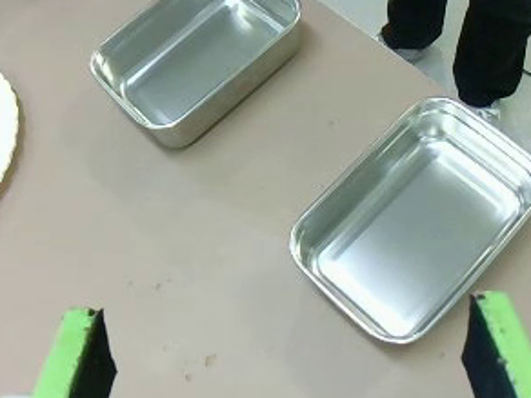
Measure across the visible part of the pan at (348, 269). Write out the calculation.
True size ~ 13.0 cm
Edge pixels: (360, 158), (479, 277)
Apparent size = sqrt((479 - 360)**2 + (277 - 158)**2) = 168 px
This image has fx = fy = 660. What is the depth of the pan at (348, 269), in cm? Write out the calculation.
Depth = focal length * true size / apparent size = 660 * 13.0 / 168 = 51.1 cm
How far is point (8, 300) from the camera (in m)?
0.56
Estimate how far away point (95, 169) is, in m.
0.61
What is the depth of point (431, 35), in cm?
155.9
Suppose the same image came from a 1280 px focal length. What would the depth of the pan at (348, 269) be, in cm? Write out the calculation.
Depth = focal length * true size / apparent size = 1280 * 13.0 / 168 = 99.0 cm
